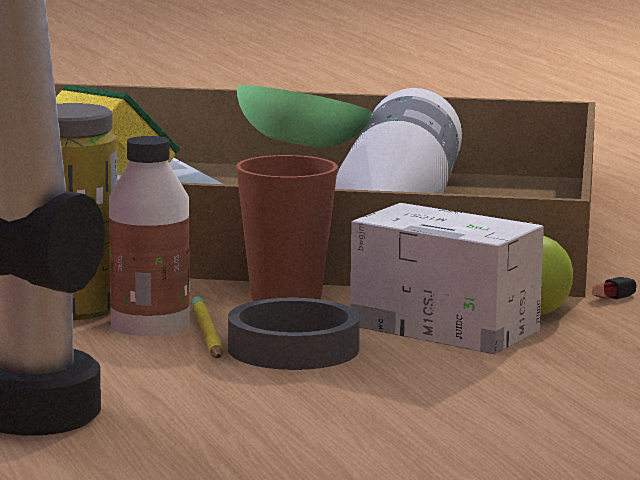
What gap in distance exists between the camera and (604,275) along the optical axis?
163.8 centimetres

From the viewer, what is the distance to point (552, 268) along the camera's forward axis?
1.498 meters

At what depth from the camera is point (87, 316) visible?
4.943ft

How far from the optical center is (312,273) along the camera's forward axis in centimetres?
154.2

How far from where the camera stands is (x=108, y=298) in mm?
1512

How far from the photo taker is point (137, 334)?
147.2 centimetres

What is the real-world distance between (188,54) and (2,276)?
1.382m

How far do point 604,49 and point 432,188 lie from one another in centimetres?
106.3

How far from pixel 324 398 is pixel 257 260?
21.9 cm

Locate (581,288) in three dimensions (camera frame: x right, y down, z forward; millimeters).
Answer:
(198, 37, 1576)

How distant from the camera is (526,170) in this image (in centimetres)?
196.1

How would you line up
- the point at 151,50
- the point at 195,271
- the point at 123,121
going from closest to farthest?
the point at 195,271
the point at 123,121
the point at 151,50

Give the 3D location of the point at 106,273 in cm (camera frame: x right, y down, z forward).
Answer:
(-15.5, 2.4, 150.6)

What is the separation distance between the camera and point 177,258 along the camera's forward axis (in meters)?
1.467

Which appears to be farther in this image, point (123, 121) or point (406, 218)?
point (123, 121)

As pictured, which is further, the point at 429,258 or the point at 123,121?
the point at 123,121

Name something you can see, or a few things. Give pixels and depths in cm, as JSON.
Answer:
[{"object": "bowl", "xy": [301, 116], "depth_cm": 178.1}]

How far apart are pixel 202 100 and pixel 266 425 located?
0.741m
